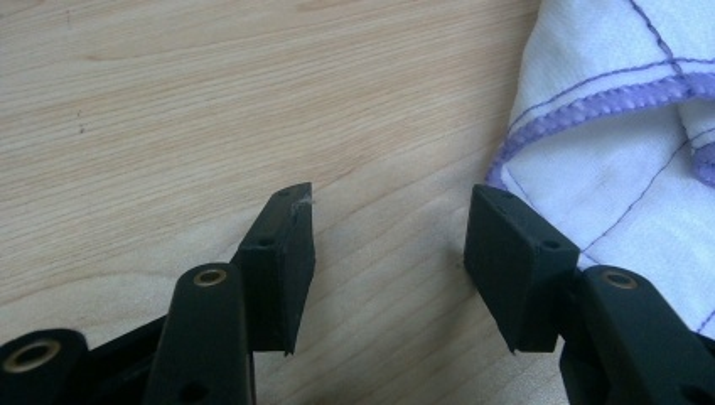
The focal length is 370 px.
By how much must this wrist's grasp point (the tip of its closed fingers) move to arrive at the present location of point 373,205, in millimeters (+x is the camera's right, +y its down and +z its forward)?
(-5, -1, 6)

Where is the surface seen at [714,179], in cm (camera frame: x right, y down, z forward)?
(11.1, -0.7, 11.4)

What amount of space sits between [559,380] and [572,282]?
0.041 metres

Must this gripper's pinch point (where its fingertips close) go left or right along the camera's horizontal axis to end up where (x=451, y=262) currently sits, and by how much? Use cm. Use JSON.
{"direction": "right", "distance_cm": 1.8}

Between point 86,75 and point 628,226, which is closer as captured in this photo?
point 628,226

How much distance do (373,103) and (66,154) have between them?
0.111 metres

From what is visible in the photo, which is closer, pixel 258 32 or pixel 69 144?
pixel 69 144

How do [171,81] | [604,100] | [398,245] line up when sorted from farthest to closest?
[171,81] > [398,245] > [604,100]

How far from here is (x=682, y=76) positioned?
0.295 feet

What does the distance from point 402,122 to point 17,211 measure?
0.130m

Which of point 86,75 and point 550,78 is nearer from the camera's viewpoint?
point 550,78

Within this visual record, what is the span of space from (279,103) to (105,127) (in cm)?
6.4

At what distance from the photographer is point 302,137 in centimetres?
13.1

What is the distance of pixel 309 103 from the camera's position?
0.139m

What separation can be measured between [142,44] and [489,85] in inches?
5.77

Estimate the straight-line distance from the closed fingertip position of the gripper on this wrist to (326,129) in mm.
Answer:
42

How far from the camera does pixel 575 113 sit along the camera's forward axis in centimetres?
9.2

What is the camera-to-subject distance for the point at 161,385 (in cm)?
4.5

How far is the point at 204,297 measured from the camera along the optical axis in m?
0.061

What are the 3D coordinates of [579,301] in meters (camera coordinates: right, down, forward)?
(0.039, 0.017, 0.065)

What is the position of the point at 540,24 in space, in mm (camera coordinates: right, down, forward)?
(60, -59, 120)

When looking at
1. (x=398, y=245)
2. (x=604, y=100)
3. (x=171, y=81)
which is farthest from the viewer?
(x=171, y=81)

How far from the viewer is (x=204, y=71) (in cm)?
14.7

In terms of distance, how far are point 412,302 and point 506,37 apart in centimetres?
12.5

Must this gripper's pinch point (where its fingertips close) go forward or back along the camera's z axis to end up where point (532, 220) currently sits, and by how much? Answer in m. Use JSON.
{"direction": "back", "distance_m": 0.034}

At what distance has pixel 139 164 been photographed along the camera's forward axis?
0.125m

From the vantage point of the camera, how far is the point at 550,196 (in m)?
0.113
